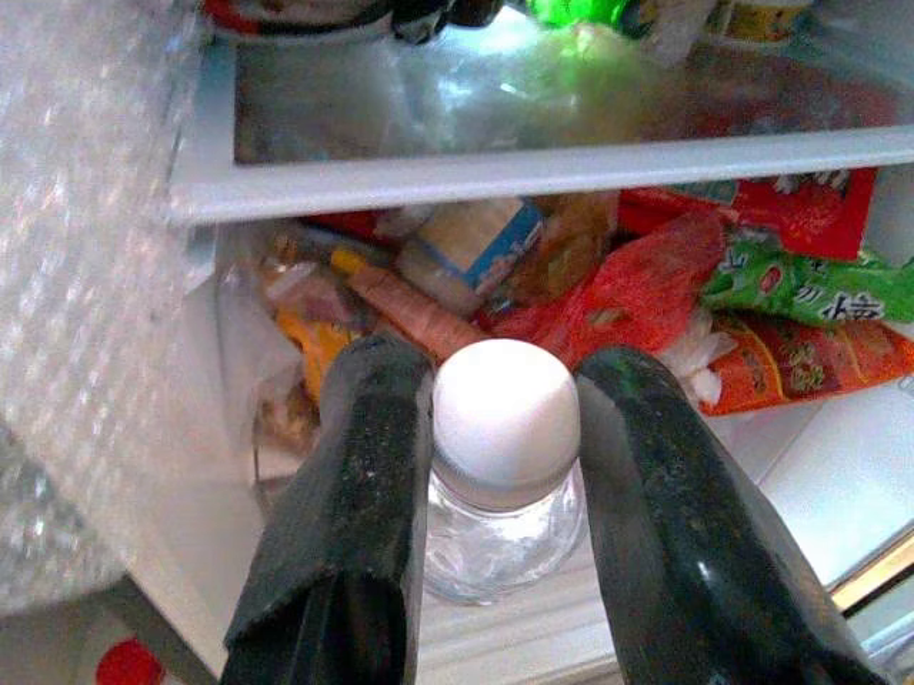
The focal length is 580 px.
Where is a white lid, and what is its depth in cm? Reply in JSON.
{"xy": [506, 424], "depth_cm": 9.0}
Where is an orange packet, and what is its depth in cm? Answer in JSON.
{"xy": [786, 363], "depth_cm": 48.8}
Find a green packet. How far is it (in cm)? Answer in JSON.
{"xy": [810, 291], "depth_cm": 46.1}
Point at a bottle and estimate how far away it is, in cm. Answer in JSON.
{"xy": [506, 488], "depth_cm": 9.0}
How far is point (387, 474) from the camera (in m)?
0.063
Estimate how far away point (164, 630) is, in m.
0.277
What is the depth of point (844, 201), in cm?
43.4
